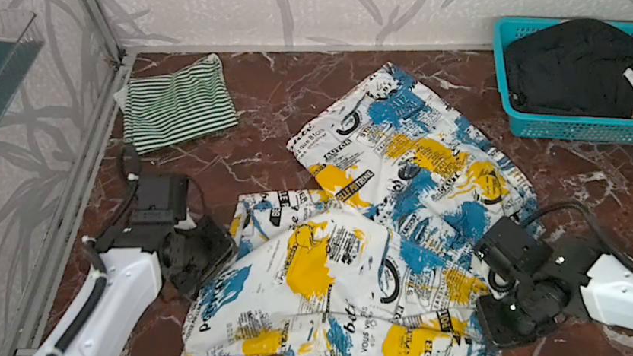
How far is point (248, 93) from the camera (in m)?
1.163
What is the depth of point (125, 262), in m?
0.574
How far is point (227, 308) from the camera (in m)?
0.838
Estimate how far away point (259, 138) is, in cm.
109.6
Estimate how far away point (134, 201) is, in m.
0.691
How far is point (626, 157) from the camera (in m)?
1.066
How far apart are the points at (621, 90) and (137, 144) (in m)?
0.907
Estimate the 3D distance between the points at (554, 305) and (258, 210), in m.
0.534
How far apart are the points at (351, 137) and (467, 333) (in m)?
0.401
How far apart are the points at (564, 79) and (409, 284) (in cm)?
48.5
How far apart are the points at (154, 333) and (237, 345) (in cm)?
15.1
